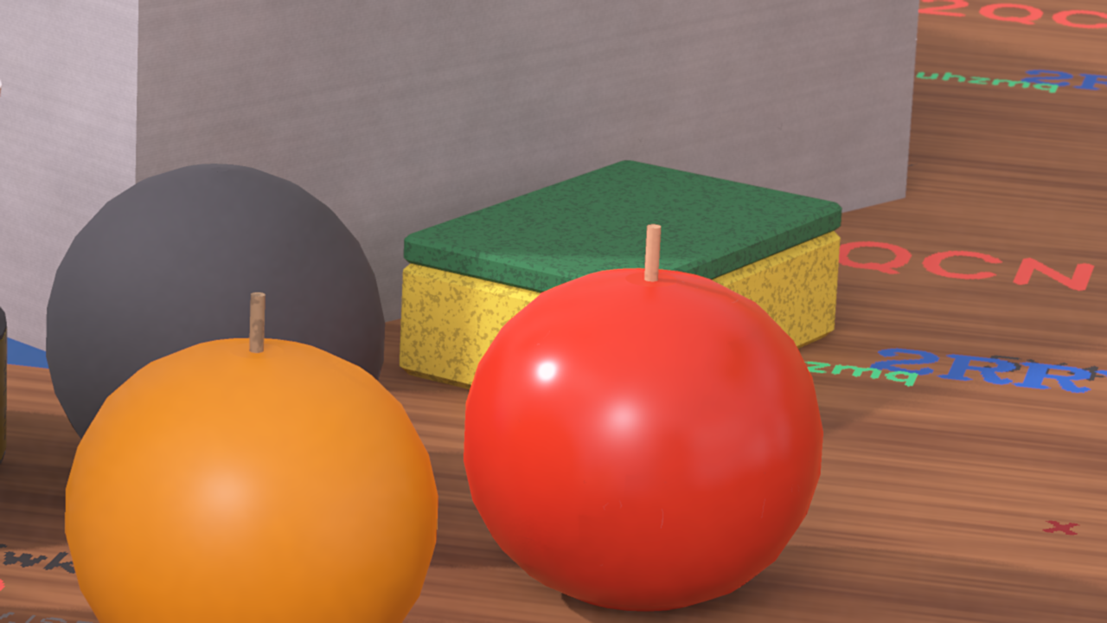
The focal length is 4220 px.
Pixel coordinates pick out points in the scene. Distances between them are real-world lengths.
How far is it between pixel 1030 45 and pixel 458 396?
407 millimetres

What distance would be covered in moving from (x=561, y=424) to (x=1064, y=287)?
0.933 feet

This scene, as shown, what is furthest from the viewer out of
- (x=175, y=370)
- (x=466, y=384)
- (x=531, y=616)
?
(x=466, y=384)

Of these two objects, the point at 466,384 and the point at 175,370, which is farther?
the point at 466,384

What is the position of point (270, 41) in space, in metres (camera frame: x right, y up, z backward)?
(-0.061, 0.059, -0.914)

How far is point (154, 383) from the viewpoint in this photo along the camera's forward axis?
0.725 metres

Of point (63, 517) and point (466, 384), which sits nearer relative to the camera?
point (63, 517)

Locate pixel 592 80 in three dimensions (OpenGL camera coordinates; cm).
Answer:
(0.9, 5.4, -99.2)

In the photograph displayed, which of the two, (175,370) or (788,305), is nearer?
(175,370)

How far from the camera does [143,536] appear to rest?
711 millimetres

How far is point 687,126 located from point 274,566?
13.12 inches

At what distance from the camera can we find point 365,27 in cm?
93.4

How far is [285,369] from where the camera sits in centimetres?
72.5

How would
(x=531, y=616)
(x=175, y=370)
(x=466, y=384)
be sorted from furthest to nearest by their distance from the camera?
(x=466, y=384)
(x=531, y=616)
(x=175, y=370)

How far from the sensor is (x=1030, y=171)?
1120 millimetres

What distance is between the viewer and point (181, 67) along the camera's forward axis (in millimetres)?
897

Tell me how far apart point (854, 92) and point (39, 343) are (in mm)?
241

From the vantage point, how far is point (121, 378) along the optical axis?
80.2cm

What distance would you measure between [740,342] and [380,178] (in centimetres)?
19.9

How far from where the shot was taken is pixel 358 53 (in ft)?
3.065

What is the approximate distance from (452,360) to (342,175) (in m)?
0.055

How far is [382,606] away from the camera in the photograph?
28.46 inches

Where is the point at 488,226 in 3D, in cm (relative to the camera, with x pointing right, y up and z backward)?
(-1.4, 1.9, -92.4)
